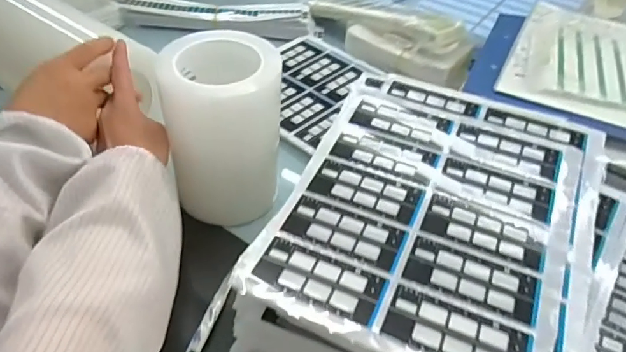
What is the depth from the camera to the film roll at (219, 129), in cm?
48.3
